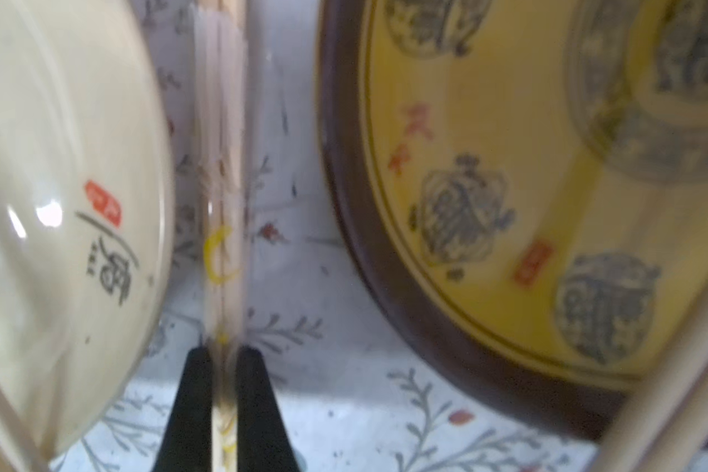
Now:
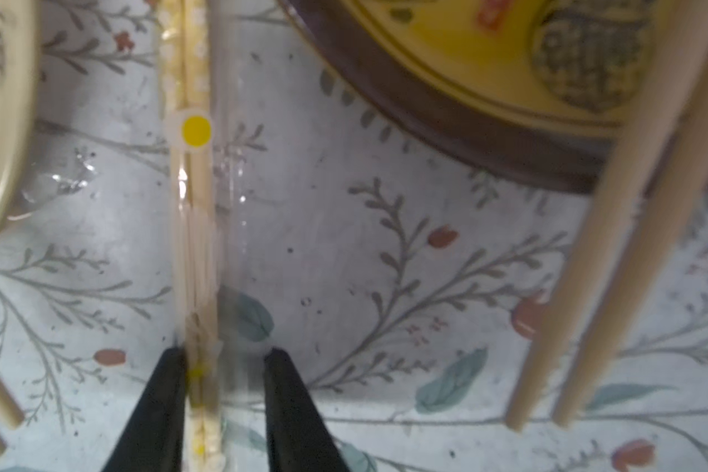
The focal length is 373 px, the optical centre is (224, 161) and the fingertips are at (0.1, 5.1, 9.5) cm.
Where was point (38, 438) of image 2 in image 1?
out of view
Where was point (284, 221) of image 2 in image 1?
[330, 392]
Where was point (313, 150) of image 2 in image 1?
[362, 342]
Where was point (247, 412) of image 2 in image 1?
out of view
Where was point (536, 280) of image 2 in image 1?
[536, 457]
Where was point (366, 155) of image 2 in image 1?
[406, 351]
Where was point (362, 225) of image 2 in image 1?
[395, 401]
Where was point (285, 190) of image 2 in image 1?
[334, 369]
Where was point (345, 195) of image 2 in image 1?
[384, 378]
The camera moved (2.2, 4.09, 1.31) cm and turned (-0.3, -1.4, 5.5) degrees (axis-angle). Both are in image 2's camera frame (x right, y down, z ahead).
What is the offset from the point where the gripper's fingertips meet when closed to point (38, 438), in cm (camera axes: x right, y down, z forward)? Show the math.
Match in image 1: out of view, so can't triangulate
Estimated depth ≈ 10.7 cm
Right of the camera ≈ -5.4 cm
Down from the camera ≈ 7.5 cm
Offset = (right, down, depth) - fingertips = (-5.4, 7.5, 10.7) - (0.1, 5.1, 9.5) = (-5.5, 2.4, 1.2) cm
Between the fingers? no
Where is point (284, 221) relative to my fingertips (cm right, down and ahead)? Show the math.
Match in image 1: (330, 392)
Lens distortion: small, but non-square pixels can throw off triangulation
Estimated depth ≈ 8.6 cm
Right of the camera = (x - centre x) · depth / focal length = (284 - 224) · 8.6 / 373 = 1.4 cm
Down from the camera = (y - centre y) · depth / focal length = (221 - 161) · 8.6 / 373 = 1.4 cm
Offset = (right, down, depth) - fingertips = (1.4, 1.4, 8.6) - (0.1, 5.1, 9.5) = (1.3, -3.7, -0.9) cm
Between the fingers? no
